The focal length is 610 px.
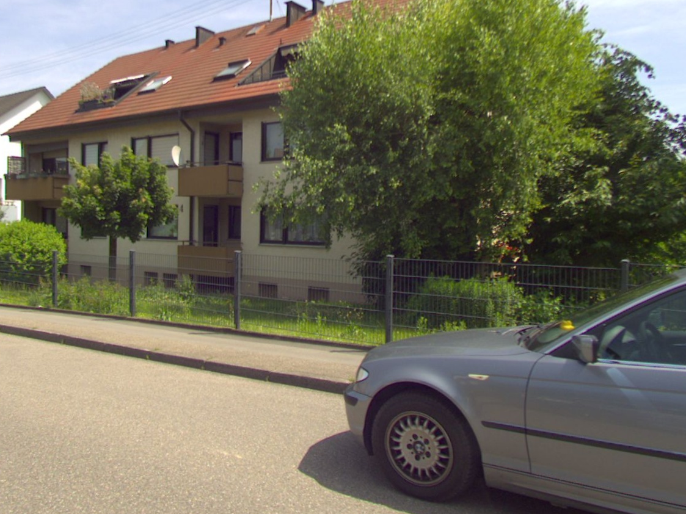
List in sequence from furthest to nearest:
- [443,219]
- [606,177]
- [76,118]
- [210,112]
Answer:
[76,118] > [210,112] > [443,219] > [606,177]

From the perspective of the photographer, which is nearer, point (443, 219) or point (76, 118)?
point (443, 219)

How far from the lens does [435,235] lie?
1256 centimetres

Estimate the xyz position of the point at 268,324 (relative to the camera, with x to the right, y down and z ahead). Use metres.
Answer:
(-1.34, 1.17, 10.92)

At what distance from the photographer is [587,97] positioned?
13.6m

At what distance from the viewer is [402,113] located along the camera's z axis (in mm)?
12460

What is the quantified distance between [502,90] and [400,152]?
199 cm

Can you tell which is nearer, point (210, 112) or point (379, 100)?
point (379, 100)

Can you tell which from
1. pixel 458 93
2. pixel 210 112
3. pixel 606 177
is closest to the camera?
pixel 458 93

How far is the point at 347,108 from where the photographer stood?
12.9 metres

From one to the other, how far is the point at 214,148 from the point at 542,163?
13.9 metres

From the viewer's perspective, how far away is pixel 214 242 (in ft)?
73.2

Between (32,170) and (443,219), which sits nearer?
(443,219)

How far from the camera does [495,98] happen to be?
442 inches

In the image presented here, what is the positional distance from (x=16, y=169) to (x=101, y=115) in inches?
250

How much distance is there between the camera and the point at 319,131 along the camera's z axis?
39.0 feet

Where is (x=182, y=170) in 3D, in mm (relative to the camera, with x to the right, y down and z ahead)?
(-5520, -2893, 20310)

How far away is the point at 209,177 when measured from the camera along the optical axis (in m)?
19.8

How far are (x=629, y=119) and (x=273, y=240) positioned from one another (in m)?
10.6

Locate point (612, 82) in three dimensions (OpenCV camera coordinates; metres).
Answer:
(5.60, -3.62, 13.97)

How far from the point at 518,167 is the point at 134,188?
374 inches

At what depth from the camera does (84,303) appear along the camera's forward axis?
38.2ft

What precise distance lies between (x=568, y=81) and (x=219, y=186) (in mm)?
10943
